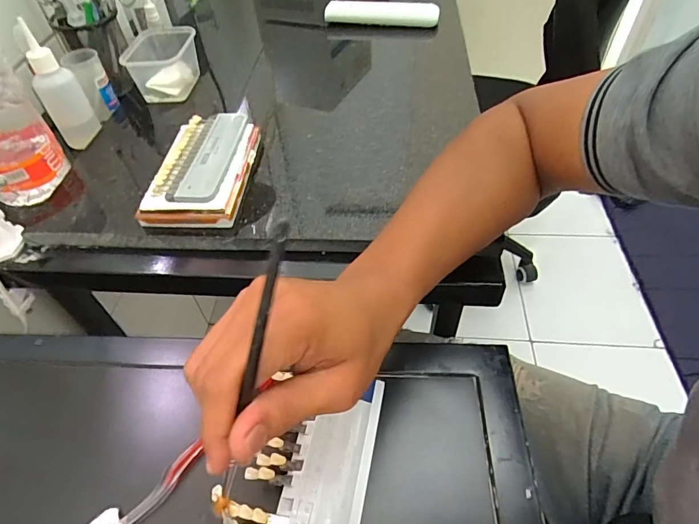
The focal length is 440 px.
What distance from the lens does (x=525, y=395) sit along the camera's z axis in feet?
1.73

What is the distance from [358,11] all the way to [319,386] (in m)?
0.68

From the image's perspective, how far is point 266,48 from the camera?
145.0 cm

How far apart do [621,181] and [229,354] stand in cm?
28.2

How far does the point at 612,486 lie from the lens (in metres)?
0.45

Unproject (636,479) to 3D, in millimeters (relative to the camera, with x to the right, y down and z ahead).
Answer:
(289, 220, 445)

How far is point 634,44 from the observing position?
1853 millimetres

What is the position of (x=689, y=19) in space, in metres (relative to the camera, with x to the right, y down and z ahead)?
(1.409, -1.006, 1.891)

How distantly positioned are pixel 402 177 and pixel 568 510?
1.330ft

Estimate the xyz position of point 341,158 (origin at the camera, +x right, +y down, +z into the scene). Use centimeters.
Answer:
(-0.9, -11.5, 48.6)

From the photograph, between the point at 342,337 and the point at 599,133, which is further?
the point at 599,133

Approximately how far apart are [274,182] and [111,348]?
235 millimetres

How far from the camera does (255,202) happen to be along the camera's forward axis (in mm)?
449

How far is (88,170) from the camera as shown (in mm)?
588

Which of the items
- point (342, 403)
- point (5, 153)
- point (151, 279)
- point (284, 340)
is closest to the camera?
point (284, 340)

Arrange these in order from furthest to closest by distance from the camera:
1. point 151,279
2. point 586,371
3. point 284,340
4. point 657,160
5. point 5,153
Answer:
point 586,371
point 5,153
point 151,279
point 657,160
point 284,340

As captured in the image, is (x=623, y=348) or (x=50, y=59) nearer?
(x=50, y=59)

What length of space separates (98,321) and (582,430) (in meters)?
0.73

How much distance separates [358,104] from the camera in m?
0.56

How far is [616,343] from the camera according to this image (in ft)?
3.99

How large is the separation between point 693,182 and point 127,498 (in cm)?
61.9

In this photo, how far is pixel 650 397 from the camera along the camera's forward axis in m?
1.16

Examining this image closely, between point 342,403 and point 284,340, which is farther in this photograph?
point 342,403
